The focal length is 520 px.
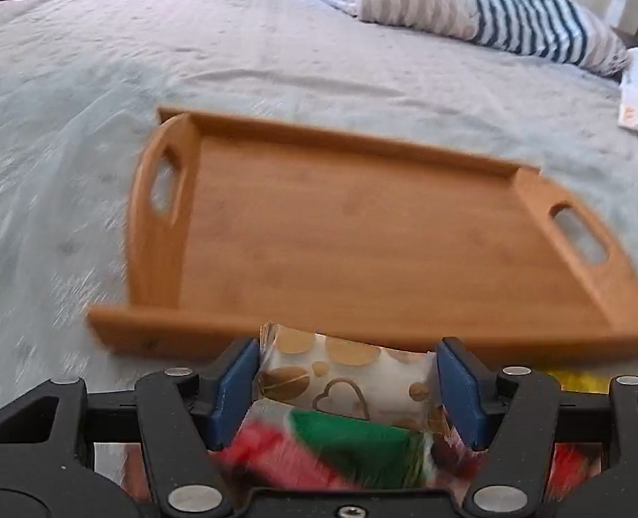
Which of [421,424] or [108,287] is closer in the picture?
[421,424]

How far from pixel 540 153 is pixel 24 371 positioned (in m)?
0.546

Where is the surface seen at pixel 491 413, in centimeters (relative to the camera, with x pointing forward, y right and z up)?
(9.6, 3.3, -3.1)

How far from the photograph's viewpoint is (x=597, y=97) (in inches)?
40.31

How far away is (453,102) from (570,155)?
0.611 ft

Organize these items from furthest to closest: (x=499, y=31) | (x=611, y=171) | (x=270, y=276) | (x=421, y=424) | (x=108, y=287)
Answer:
(x=499, y=31), (x=611, y=171), (x=270, y=276), (x=108, y=287), (x=421, y=424)

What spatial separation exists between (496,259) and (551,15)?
1.216m

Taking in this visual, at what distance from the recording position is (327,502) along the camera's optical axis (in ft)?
0.206

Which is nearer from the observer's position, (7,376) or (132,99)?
(7,376)

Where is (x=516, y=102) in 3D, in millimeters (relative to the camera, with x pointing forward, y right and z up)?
(799, 329, 260)

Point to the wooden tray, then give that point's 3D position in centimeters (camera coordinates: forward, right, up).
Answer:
(383,228), at (36.7, 4.5, 2.2)

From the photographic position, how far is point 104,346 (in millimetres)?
238

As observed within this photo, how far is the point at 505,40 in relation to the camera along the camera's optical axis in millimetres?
1172

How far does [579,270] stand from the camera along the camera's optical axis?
1.227ft

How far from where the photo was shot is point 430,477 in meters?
0.194

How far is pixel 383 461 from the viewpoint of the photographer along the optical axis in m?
0.199

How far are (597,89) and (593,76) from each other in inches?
3.80

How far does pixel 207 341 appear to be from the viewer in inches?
9.40
